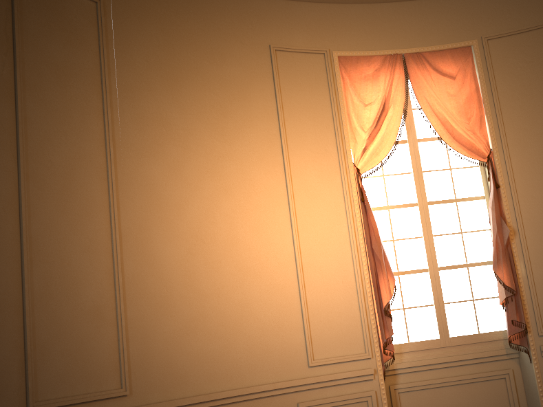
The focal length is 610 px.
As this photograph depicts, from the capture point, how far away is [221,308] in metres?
4.62

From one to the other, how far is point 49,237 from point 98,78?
126 centimetres

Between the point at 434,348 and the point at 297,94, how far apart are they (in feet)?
8.43

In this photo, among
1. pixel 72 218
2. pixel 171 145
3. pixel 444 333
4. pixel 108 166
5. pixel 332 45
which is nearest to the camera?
pixel 72 218

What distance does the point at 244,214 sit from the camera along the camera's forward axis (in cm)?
495

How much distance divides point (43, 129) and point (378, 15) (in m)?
3.38

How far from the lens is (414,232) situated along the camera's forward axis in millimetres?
5561

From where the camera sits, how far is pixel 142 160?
452 centimetres

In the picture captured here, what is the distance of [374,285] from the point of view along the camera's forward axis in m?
5.11

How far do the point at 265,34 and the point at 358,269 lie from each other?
2250mm

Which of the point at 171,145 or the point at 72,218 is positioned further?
the point at 171,145

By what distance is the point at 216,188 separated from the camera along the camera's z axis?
16.0ft

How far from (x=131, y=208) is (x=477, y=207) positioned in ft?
10.4

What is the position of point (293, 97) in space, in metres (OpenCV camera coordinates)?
(0.20, -0.94, 5.46)

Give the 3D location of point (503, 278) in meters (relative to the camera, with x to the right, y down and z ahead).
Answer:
(2.01, 0.64, 5.14)

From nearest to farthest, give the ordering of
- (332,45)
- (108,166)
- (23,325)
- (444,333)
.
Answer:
(23,325) → (108,166) → (444,333) → (332,45)

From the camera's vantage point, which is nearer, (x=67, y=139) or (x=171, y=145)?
(x=67, y=139)

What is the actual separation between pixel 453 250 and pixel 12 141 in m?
3.76

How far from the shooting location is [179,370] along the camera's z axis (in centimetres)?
428

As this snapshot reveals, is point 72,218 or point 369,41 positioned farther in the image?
point 369,41

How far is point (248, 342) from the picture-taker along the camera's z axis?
15.3ft

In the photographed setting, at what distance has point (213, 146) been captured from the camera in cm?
497

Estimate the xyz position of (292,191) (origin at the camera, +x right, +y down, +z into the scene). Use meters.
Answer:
(0.18, -0.10, 5.18)
